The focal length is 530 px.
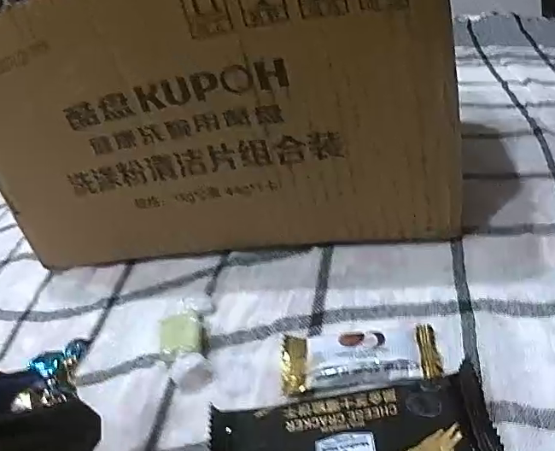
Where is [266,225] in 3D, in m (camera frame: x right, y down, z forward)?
(-0.005, 0.000, 0.246)

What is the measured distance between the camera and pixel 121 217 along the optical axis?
259 millimetres

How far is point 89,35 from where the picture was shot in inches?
7.90

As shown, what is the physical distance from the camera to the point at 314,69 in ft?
0.644

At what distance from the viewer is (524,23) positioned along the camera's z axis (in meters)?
0.543

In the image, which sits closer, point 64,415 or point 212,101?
point 64,415

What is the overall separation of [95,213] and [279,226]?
9.5cm

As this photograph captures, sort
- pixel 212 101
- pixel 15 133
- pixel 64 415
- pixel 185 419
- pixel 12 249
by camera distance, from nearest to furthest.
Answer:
pixel 64 415, pixel 185 419, pixel 212 101, pixel 15 133, pixel 12 249

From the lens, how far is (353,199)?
229mm

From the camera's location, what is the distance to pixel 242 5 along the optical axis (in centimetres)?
18.5

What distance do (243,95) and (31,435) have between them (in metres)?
0.147

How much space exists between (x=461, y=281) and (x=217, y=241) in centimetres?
11.7

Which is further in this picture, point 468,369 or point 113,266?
point 113,266

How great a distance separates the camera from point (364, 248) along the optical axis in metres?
0.243

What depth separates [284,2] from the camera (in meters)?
0.182

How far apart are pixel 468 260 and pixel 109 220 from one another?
0.571ft

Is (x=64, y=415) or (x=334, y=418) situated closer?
(x=64, y=415)

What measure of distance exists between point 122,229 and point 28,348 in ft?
0.256

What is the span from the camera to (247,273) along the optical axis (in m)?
0.248

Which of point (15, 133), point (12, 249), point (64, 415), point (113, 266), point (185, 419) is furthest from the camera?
point (12, 249)

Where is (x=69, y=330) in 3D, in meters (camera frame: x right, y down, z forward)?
(-0.105, 0.049, 0.248)

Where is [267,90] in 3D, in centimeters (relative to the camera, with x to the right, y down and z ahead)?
(-0.4, -5.4, 20.5)

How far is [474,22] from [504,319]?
488 mm
